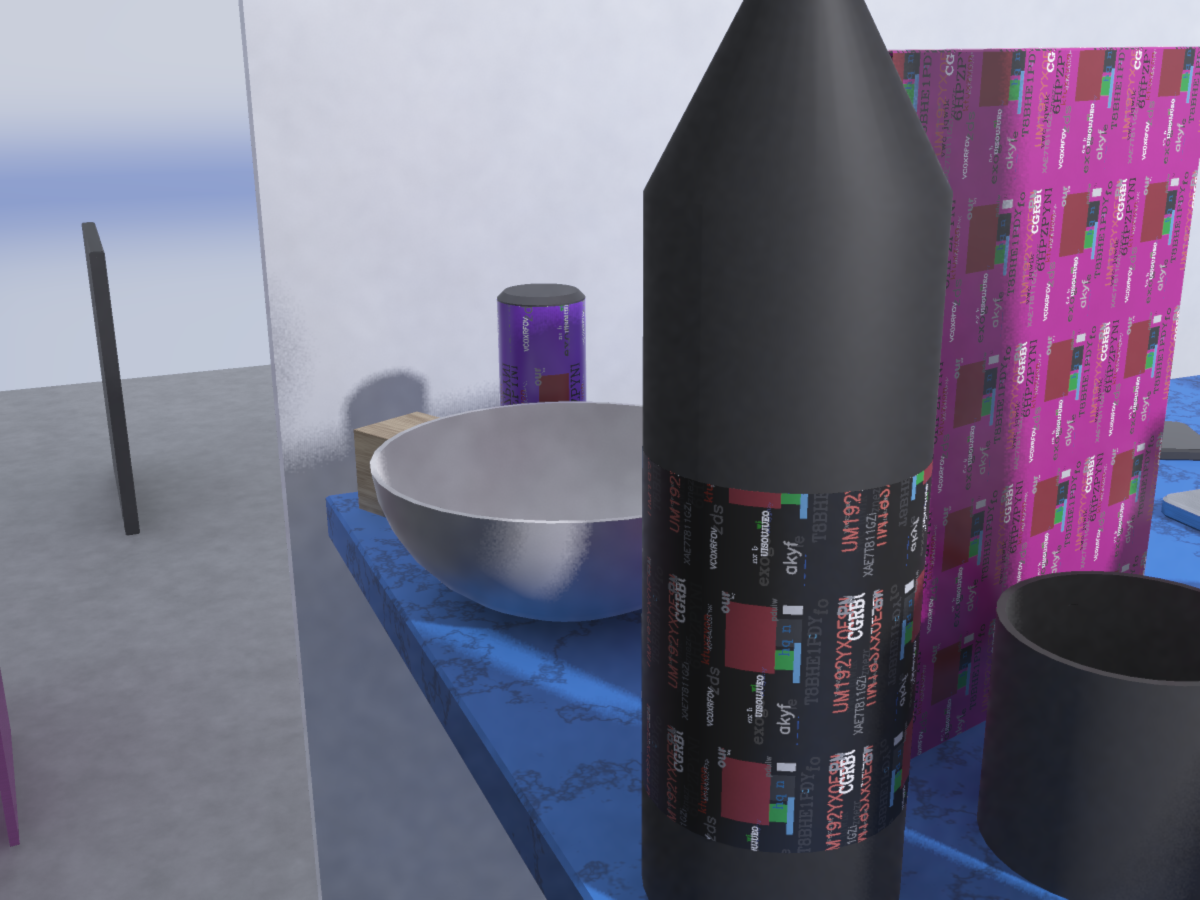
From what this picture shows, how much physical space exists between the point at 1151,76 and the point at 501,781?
0.378m

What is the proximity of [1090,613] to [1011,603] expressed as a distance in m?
0.042

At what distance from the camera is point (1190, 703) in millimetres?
390

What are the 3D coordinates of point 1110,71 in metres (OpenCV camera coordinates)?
(0.193, -0.143, 0.477)

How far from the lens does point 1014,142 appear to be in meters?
0.451

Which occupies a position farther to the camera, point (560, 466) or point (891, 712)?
point (560, 466)

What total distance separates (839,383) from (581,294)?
1.404ft

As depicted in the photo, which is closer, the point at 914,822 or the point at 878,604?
the point at 878,604

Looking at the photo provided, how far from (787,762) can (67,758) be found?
82.29 inches

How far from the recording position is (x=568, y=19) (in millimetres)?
890

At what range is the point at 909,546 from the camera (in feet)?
1.205

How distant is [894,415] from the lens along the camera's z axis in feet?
1.142

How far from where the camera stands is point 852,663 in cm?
36.6

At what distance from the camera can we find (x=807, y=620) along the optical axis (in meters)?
0.359

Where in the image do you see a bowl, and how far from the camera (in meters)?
(523,483), 0.733 meters

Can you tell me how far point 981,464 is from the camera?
0.486 m

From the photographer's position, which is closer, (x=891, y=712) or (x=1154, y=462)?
(x=891, y=712)

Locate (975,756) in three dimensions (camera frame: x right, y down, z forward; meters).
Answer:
(0.151, 0.123, 0.508)
